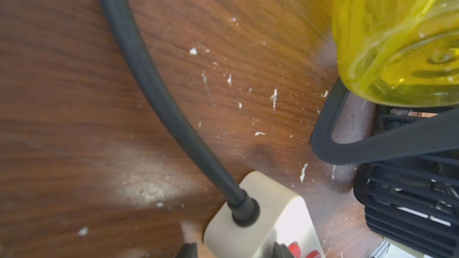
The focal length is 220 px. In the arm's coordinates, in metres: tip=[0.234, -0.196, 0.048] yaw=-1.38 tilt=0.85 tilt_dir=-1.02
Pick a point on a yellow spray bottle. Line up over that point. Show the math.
Yellow spray bottle: at (424, 17)
Going straight down, the gripper lands at: (232, 246)
Error right in the image: about 0.051 m
Error up in the image: about 0.089 m
Image right, in the arm's axes = (cos(yaw), sin(yaw)) = (cos(-1.38), sin(-1.38)) = (0.190, -0.982)
Image up, in the arm's axes = (-sin(yaw), cos(yaw)) = (0.982, 0.190)
Move = error right * image right + error up * image up = 0.051 * (0.190, -0.982) + 0.089 * (0.982, 0.190) = (0.097, -0.033) m
Goal = tip + move = (0.234, -0.196) + (0.097, -0.033) = (0.331, -0.229) m
Distance to move = sqrt(0.097^2 + (-0.033)^2) = 0.102 m
Already lined up (within 0.02 m)? 0.102 >= 0.02, so no
